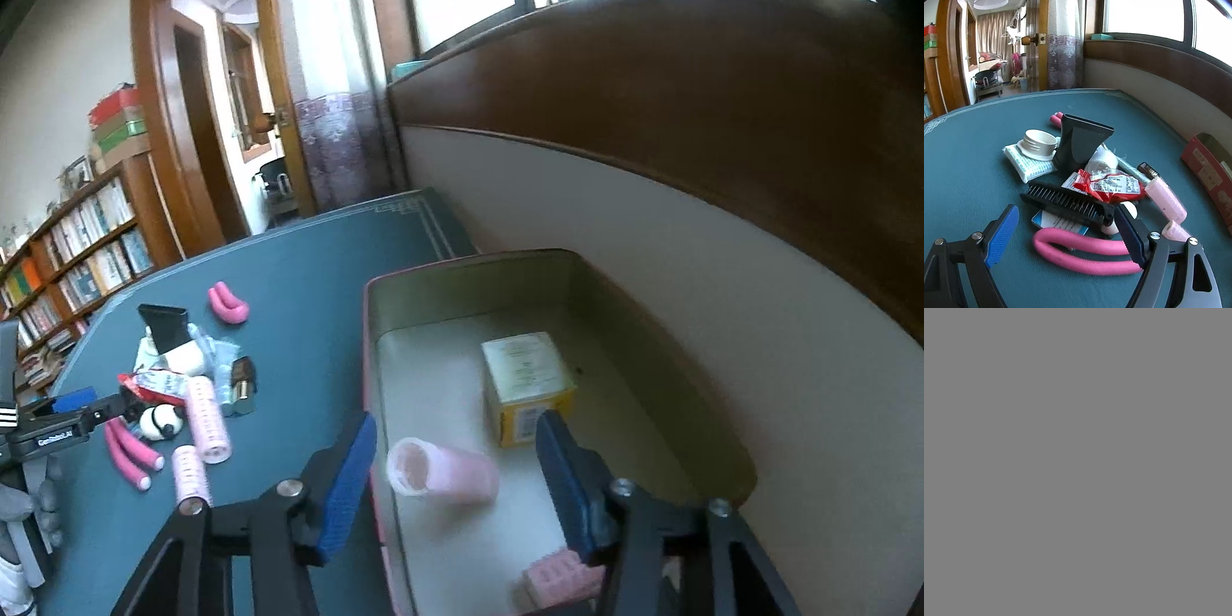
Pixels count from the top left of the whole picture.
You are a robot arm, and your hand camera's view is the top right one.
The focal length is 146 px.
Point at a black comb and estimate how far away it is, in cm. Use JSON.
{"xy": [1065, 203], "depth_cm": 13.9}
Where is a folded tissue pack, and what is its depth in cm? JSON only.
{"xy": [1028, 163], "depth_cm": 18.6}
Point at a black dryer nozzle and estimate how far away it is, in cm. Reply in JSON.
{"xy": [1078, 141], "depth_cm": 16.9}
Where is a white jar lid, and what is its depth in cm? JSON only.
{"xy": [1039, 141], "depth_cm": 19.1}
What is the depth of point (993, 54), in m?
2.786
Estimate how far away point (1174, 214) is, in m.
0.135
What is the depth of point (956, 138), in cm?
26.6
